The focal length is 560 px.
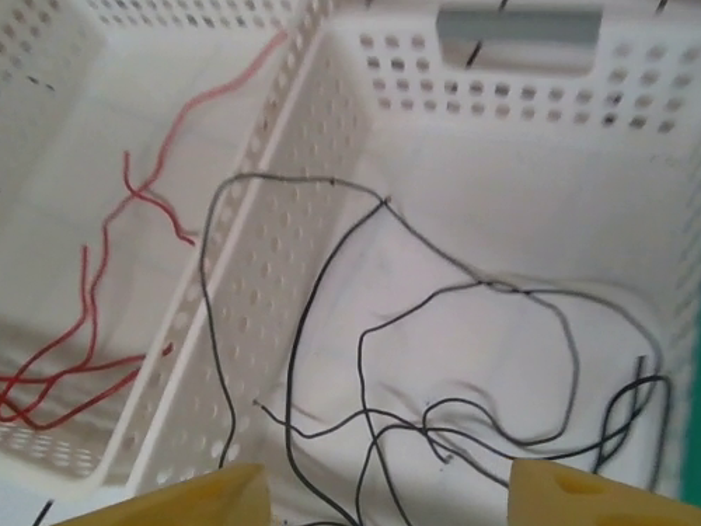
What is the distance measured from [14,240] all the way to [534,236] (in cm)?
36.9

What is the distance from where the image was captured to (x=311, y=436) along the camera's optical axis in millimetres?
289

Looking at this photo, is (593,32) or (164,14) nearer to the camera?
(593,32)

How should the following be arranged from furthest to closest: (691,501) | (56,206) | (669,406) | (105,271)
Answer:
(56,206) → (105,271) → (669,406) → (691,501)

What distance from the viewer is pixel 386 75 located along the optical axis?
327mm

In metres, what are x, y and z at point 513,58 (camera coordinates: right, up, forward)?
(0.089, 0.111, 0.301)

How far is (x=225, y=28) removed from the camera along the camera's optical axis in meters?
0.42

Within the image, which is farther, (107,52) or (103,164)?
(107,52)

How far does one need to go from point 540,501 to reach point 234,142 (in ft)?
1.18

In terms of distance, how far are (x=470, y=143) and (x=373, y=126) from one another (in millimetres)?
64

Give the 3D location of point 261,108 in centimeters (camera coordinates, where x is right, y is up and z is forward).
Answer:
(-4.4, 7.7, 28.1)

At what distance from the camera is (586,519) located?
66mm

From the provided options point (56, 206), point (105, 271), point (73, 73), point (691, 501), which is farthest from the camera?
point (73, 73)

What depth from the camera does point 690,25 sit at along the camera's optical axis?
240 mm

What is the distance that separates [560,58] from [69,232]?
345 millimetres

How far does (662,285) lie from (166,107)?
0.36 metres

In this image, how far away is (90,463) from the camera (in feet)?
0.88

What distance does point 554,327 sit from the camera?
0.28 m

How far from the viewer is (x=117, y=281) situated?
0.38 m

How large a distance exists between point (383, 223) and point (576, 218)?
0.11 m

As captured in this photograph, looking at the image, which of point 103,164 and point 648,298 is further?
point 103,164

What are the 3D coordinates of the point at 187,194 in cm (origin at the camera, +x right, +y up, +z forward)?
(-11.3, 4.7, 39.1)

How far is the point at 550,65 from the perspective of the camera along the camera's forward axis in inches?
11.54
